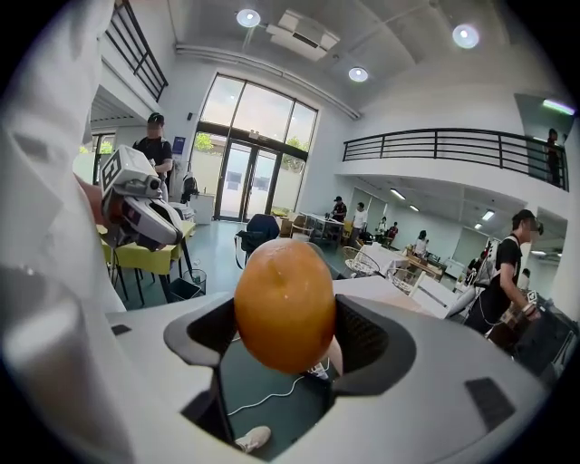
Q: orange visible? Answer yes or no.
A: Yes
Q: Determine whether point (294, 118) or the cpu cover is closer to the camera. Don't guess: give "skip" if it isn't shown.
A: skip
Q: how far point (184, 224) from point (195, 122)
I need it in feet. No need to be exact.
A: 11 feet
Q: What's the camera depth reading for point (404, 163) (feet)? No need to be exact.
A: 8 feet
